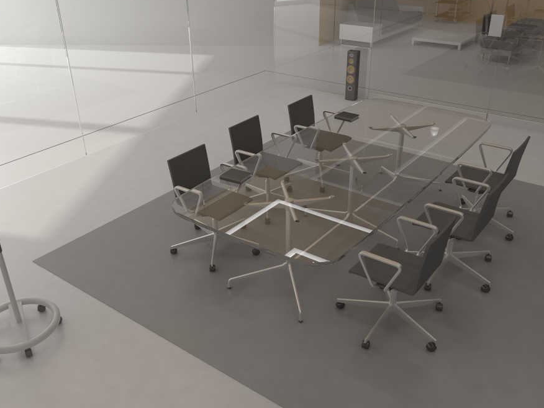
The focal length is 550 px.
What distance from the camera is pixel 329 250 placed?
3241 mm

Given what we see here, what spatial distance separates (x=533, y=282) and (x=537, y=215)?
1.11m

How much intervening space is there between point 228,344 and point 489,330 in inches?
67.9

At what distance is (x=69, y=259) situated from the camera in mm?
4483

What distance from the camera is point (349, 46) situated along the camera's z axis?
26.3ft

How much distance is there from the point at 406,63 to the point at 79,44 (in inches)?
167

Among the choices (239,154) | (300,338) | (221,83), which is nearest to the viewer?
(300,338)

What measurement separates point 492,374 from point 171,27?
5548mm

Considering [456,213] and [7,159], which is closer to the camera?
[456,213]

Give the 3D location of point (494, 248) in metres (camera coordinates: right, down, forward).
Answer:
(1.83, 0.36, 4.56)

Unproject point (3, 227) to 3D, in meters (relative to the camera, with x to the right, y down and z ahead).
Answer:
(-2.46, 0.22, 4.98)

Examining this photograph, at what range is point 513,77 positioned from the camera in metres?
6.83

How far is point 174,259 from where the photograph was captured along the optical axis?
14.7 ft

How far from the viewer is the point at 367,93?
812 centimetres

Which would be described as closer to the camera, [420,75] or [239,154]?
[239,154]

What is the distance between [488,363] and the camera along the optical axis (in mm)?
3411

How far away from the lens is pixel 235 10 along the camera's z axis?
785 cm

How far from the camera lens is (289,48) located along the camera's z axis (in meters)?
8.64

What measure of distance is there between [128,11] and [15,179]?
2324mm

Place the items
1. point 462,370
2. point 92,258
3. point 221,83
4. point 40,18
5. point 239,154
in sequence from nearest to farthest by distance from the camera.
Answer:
point 462,370 < point 92,258 < point 239,154 < point 40,18 < point 221,83

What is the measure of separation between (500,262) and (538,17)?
3.55 m

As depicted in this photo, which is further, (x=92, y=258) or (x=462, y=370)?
(x=92, y=258)

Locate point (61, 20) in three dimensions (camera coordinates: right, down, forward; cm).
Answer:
(-220, -193, 575)
